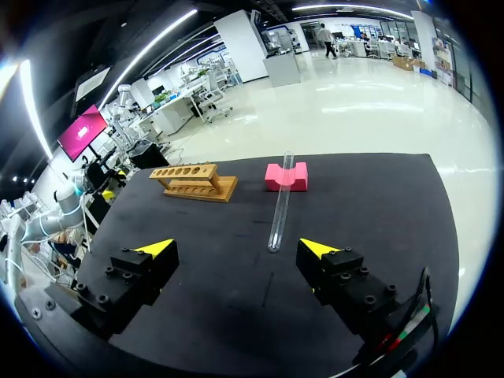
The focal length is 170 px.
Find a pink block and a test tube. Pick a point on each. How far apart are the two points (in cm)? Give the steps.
Pink block: at (273, 177), depth ~ 31.6 cm
Test tube: at (282, 201), depth ~ 30.5 cm
Offset across the image ~ 4.7 cm
Depth offset = 31.6 - 30.5 = 1.1 cm
Distance = sqrt(offset across the image**2 + depth offset**2) = sqrt(4.7**2 + 1.1**2) = 4.8 cm
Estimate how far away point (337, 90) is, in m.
2.248
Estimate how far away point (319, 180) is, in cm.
31.1
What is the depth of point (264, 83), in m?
3.826
